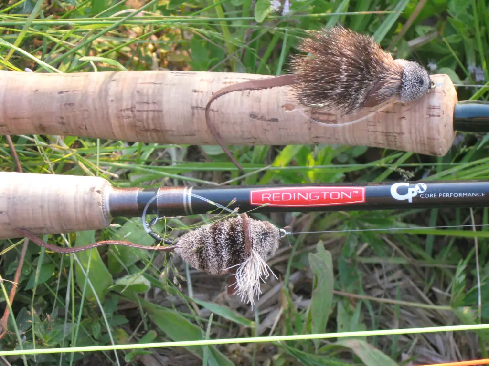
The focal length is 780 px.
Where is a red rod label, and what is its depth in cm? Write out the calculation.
Location: (307, 196)
Endpoints: (249, 197), (365, 195)
Apparent size = sqrt((365 - 249)^2 + (197 - 195)^2) = 116 px
Real size ≈ 4.4 cm
Distance = focal length * real size / apparent size = 780 * 4.4 / 116 = 29.6 cm
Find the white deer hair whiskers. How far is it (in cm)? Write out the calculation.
Location: (251, 277)
Endpoints: (244, 302), (258, 252)
Apparent size = sqrt((258 - 244)^2 + (302 - 252)^2) = 52 px
Real size ≈ 1.9 cm
Distance = focal length * real size / apparent size = 780 * 1.9 / 52 = 28.5 cm
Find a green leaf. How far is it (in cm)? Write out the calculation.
Location: (322, 288)
Endpoints: (317, 346), (322, 241)
Apparent size = sqrt((322 - 317)^2 + (346 - 241)^2) = 105 px
Real size ≈ 4.9 cm
Distance = focal length * real size / apparent size = 780 * 4.9 / 105 = 36.4 cm
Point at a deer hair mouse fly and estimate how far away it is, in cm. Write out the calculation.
Location: (338, 76)
Endpoints: (209, 99), (422, 66)
Apparent size = sqrt((422 - 209)^2 + (99 - 66)^2) = 216 px
Real size ≈ 8.0 cm
Distance = focal length * real size / apparent size = 780 * 8.0 / 216 = 28.9 cm
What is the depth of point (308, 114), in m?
0.303
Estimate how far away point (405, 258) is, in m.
0.394
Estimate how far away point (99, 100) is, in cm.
31.4
